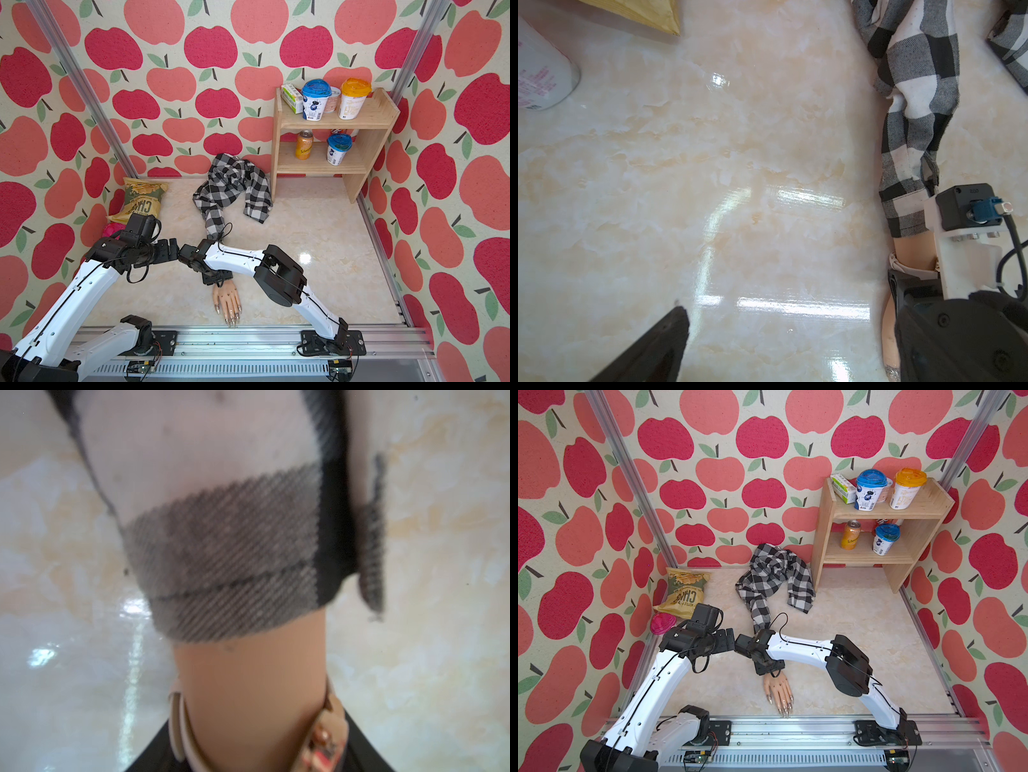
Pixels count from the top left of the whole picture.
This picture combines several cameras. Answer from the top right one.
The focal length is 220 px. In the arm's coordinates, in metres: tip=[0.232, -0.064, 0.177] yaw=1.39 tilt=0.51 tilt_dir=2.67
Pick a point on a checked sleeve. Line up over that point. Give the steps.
Checked sleeve: pixel (915, 152)
Spot straight below the gripper: (773, 241)
Offset right in the picture ≈ 0.142 m
Offset up in the picture ≈ 0.091 m
Picture right, in the arm's axes = (cos(yaw), sin(yaw)) = (cos(1.39), sin(1.39)) = (0.180, 0.984)
Picture up, in the arm's axes = (-sin(yaw), cos(yaw)) = (-0.984, 0.180)
Move = offset right × picture right + offset up × picture up = 0.142 × (0.180, 0.984) + 0.091 × (-0.984, 0.180) = (-0.064, 0.156) m
Target = tip + move = (0.232, -0.064) + (-0.064, 0.156) = (0.168, 0.092) m
Length of the move = √((-0.064)² + 0.156²) = 0.169 m
Lined up before moving (within 0.02 m)? 0.169 ≥ 0.02, so no
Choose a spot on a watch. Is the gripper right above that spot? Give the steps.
Watch: pixel (909, 268)
Spot straight below the gripper: (773, 241)
Offset right in the picture ≈ 0.138 m
Offset up in the picture ≈ -0.023 m
Picture right, in the arm's axes = (cos(yaw), sin(yaw)) = (cos(1.39), sin(1.39)) = (0.180, 0.984)
Picture up, in the arm's axes = (-sin(yaw), cos(yaw)) = (-0.984, 0.180)
Move = offset right × picture right + offset up × picture up = 0.138 × (0.180, 0.984) + (-0.023) × (-0.984, 0.180) = (0.047, 0.132) m
Target = tip + move = (0.232, -0.064) + (0.047, 0.132) = (0.279, 0.068) m
Length of the move = √(0.047² + 0.132²) = 0.140 m
Lined up (within 0.02 m)? 0.140 ≥ 0.02, so no
